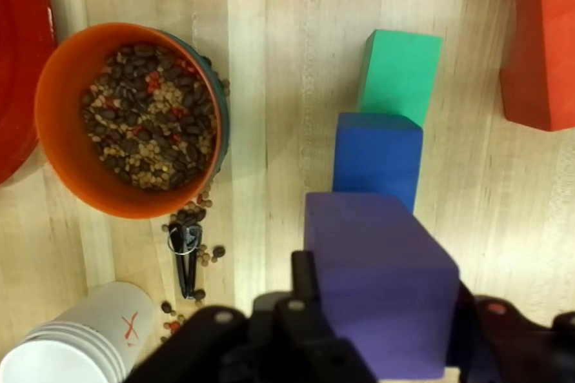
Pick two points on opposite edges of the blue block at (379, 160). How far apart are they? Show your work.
True size ≈ 3.6 cm
Edges: (335, 155), (419, 165)
Size in pixels = √((419 − 335)² + (165 − 155)²) = 85 px
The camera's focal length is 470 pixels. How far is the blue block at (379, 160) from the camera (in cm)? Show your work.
Depth = focal length × true size ÷ size in pixels = 470 × 3.6 ÷ 85 = 19.9 cm
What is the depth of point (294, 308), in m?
0.123
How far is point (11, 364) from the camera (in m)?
0.315
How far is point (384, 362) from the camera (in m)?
0.135
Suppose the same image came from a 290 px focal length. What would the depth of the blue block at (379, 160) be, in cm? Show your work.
Depth = focal length × true size ÷ size in pixels = 290 × 3.6 ÷ 85 = 12.3 cm
